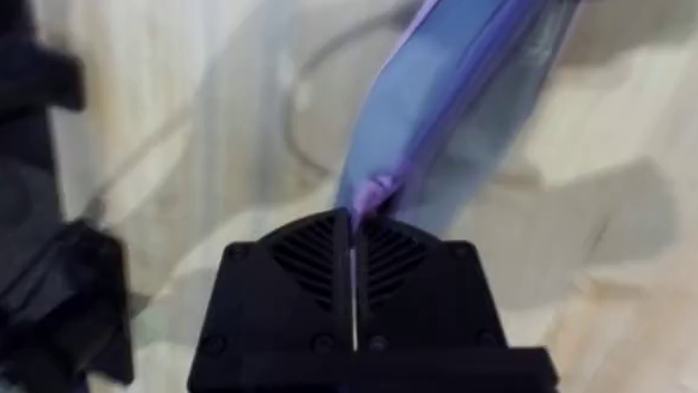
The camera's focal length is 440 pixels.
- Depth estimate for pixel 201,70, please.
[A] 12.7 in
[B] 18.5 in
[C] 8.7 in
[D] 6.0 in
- A
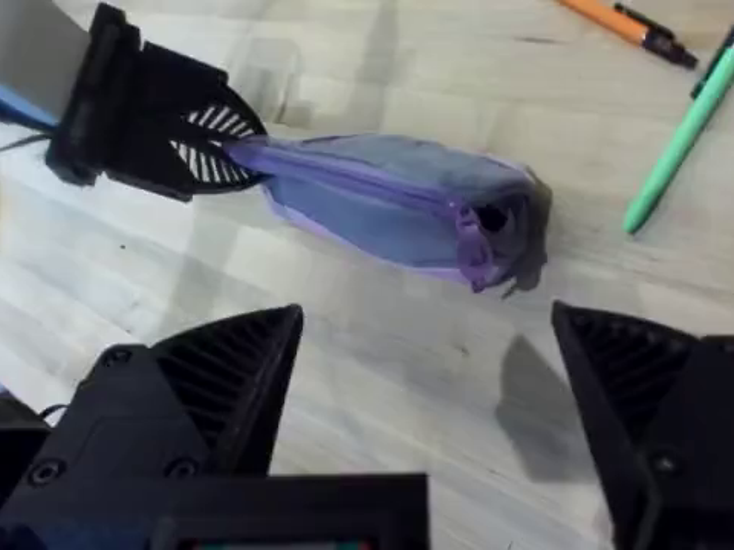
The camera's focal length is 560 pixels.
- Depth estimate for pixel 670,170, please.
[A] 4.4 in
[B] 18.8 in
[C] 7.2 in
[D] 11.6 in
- D
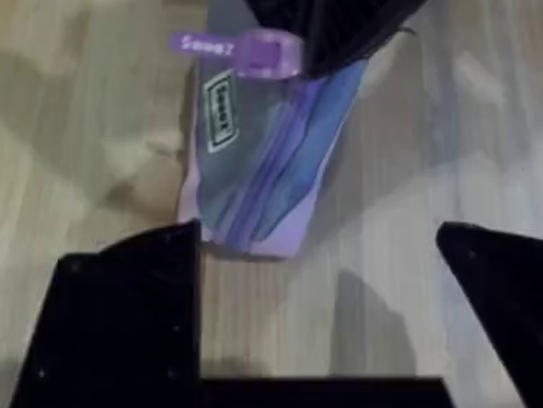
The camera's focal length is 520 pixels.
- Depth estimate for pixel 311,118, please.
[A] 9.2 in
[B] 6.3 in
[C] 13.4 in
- A
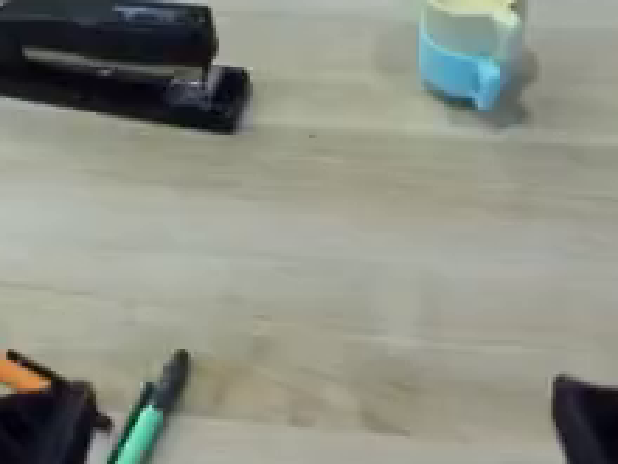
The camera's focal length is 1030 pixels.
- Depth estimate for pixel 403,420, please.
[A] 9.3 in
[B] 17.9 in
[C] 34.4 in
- B
